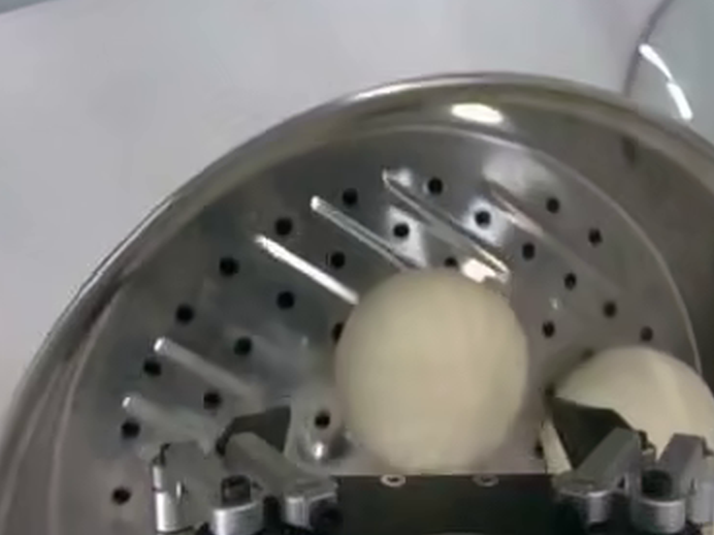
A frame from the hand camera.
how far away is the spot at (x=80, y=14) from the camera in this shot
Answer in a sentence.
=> In camera coordinates, the spot at (x=80, y=14) has a depth of 36cm.
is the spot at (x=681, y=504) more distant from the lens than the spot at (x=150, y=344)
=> No.
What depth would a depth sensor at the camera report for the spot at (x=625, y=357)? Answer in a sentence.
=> The picture puts the spot at (x=625, y=357) at a depth of 27cm.
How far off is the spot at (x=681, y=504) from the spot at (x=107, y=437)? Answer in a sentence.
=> The distance from the spot at (x=107, y=437) to the spot at (x=681, y=504) is 19cm.
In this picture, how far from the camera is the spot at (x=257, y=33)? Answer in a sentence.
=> The camera is separated from the spot at (x=257, y=33) by 38cm.
